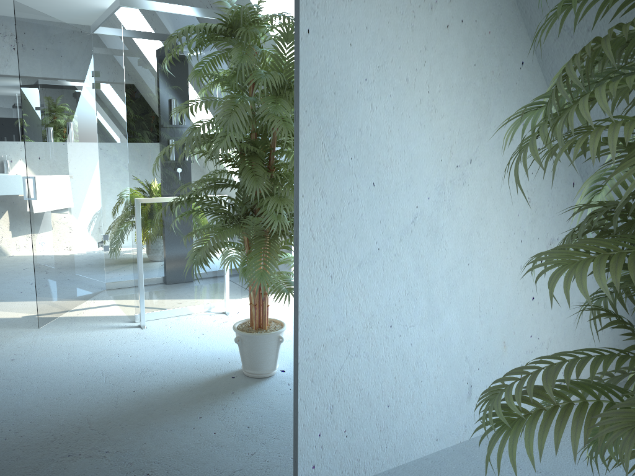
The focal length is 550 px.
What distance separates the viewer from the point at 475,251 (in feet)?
7.07

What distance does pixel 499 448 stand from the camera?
3.29 ft

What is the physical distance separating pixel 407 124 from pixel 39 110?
113 centimetres

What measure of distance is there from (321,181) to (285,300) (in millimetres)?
397

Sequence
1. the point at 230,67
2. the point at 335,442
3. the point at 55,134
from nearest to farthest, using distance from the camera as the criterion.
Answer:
1. the point at 55,134
2. the point at 230,67
3. the point at 335,442

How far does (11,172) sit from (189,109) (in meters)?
0.47

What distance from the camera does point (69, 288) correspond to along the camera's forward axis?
4.62 ft

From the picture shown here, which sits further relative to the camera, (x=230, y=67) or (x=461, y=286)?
(x=461, y=286)

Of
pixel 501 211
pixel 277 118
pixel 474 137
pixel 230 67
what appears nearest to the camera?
pixel 230 67

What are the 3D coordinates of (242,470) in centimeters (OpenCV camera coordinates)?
(-24, 74, 176)

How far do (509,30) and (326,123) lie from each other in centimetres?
89

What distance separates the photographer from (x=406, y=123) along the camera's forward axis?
188cm

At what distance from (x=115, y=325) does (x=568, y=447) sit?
185cm

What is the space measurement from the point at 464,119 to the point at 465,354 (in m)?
0.92

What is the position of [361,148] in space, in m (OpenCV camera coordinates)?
(0.15, -0.29, 1.80)

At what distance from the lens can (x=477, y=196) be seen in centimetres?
211

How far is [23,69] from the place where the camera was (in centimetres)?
128

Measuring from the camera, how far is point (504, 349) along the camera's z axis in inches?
91.9

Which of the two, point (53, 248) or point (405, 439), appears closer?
point (53, 248)

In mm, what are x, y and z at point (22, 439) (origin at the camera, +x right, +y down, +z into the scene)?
(-752, 514, 1400)

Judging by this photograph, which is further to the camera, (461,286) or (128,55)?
(461,286)

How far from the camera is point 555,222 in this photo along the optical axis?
2.39m

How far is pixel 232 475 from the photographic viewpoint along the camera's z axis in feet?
5.71
